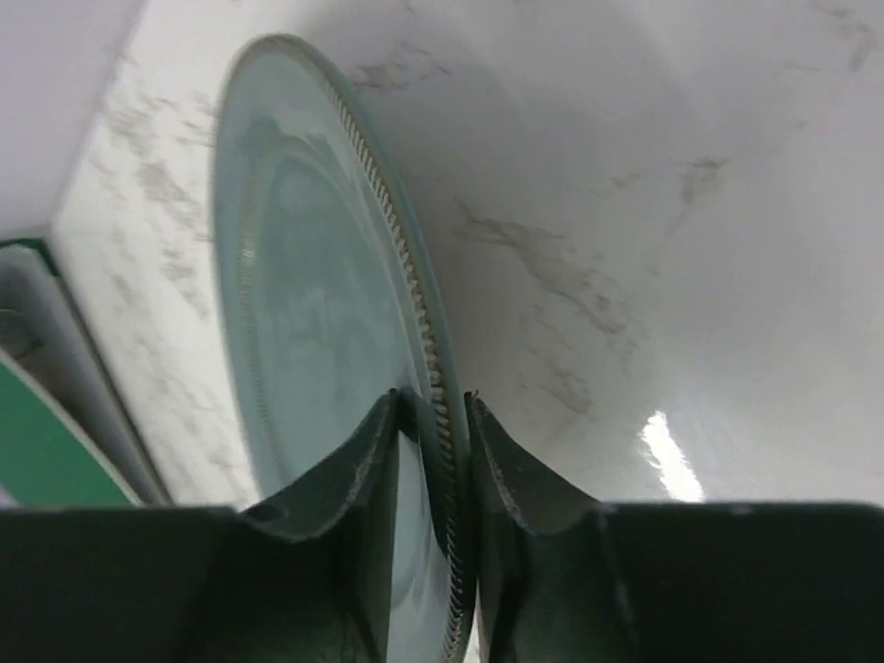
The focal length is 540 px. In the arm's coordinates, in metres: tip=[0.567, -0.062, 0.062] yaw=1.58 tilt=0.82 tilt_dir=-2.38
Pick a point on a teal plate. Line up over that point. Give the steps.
Teal plate: pixel (336, 321)
Where the gripper would land: (514, 360)
Gap right in the image ~ -0.076 m
Gap up in the image ~ 0.004 m
Image right, in the arm's axes = (cos(yaw), sin(yaw)) = (cos(1.58), sin(1.58)) = (-0.009, 1.000)
Image up, in the arm's axes = (-sin(yaw), cos(yaw)) = (-1.000, -0.009)
Move = gap right * image right + gap up * image up = -0.076 * (-0.009, 1.000) + 0.004 * (-1.000, -0.009) = (-0.003, -0.076) m
Target = tip + move = (0.567, -0.062) + (-0.003, -0.076) = (0.564, -0.138) m
Distance to move = sqrt((-0.003)**2 + (-0.076)**2) = 0.076 m
Lined up already (within 0.02 m)? 0.076 >= 0.02, so no
